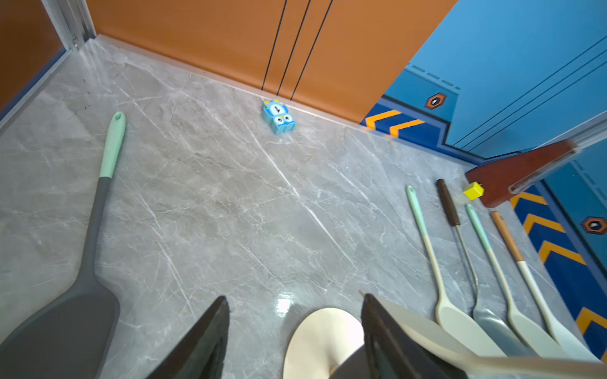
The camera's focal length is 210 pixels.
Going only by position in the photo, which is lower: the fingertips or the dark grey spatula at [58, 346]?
The dark grey spatula at [58, 346]
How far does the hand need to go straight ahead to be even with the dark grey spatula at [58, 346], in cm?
4.5 cm
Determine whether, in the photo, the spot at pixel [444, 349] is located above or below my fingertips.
Below
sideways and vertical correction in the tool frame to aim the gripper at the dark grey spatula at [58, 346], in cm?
21.1 cm to the left, 11.5 cm down
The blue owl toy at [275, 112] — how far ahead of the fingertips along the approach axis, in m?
0.385 m
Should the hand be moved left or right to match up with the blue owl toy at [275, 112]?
Left
